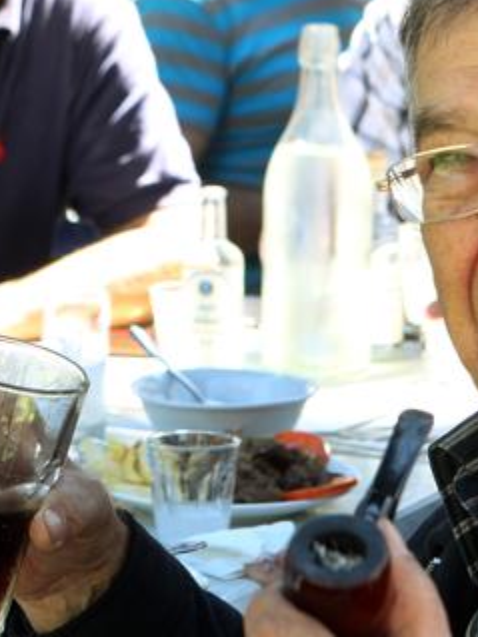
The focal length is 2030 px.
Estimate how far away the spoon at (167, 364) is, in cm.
291.6
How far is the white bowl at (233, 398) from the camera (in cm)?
284.8
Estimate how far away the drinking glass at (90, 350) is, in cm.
289.8
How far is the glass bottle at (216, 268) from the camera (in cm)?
328.7
